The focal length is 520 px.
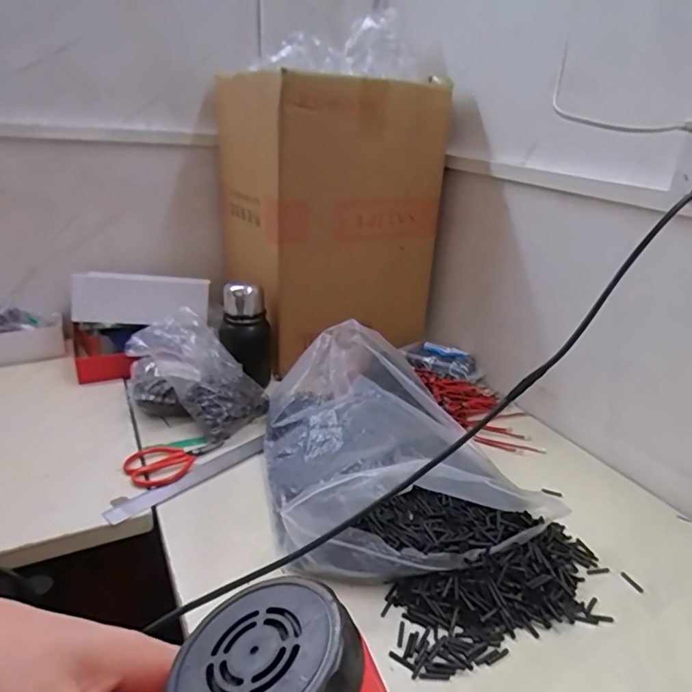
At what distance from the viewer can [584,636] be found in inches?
19.09

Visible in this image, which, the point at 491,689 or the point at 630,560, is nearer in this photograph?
the point at 491,689

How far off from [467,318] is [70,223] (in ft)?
2.979

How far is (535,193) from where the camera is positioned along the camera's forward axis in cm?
79.7

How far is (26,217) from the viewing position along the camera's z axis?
113.5cm

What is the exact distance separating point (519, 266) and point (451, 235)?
6.04 inches

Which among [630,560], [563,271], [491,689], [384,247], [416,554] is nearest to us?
[491,689]

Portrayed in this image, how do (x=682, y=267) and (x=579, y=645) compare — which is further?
(x=682, y=267)

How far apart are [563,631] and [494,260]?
587 mm

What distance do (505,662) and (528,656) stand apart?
23 mm

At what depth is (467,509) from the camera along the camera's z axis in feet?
1.983

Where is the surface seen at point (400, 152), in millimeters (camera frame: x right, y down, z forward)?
(91, -324, 875)

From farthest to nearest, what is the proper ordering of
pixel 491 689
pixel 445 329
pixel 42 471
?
pixel 445 329 → pixel 42 471 → pixel 491 689

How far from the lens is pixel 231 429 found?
751mm

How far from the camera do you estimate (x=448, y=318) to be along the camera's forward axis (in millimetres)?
1005

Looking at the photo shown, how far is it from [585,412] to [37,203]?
1.122 m

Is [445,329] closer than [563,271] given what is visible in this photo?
No

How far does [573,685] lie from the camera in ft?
1.452

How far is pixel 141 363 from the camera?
2.745 ft

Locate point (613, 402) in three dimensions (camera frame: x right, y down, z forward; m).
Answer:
(0.370, 0.078, 0.723)

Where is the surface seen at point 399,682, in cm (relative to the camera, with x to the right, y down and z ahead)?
(4.5, 28.0, 43.3)

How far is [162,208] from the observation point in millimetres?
1227

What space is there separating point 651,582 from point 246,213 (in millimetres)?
774
